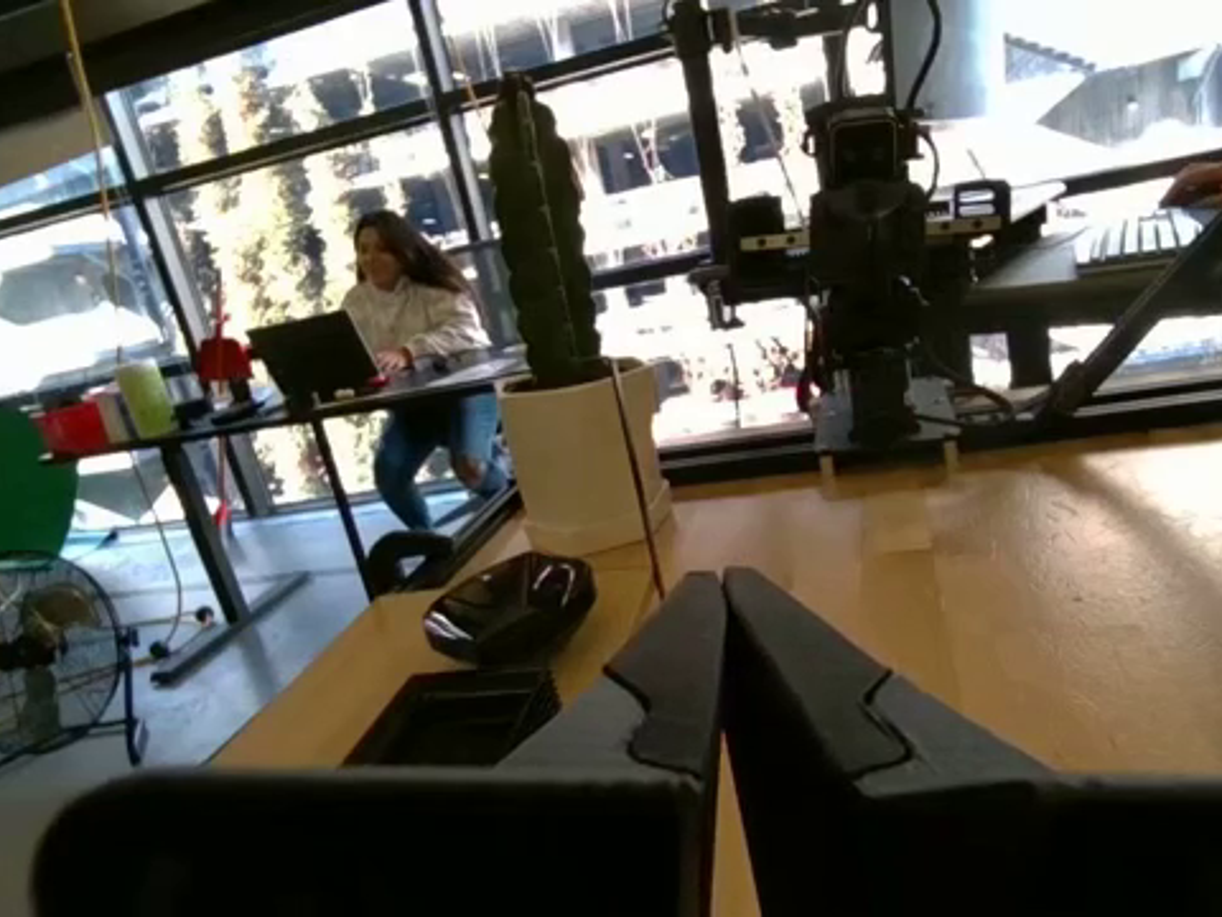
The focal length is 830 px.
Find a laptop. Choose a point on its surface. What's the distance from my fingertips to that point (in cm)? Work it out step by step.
Where the fingertips would meet: pixel (722, 610), depth ≈ 11.0 cm
Laptop: pixel (314, 352), depth ≈ 210.1 cm
Forward = object depth − fingertip depth = 210.1 − 11.0 = 199.1 cm
Right of the fingertips ≈ -86.0 cm
Down from the fingertips ≈ -30.9 cm
Straight-line distance = √(forward² + right² + down²) = √(199.1² + (-86.0)² + (-30.9)²) = 219.1 cm
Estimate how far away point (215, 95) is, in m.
3.201
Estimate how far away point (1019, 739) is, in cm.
35.7
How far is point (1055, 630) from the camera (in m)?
0.436
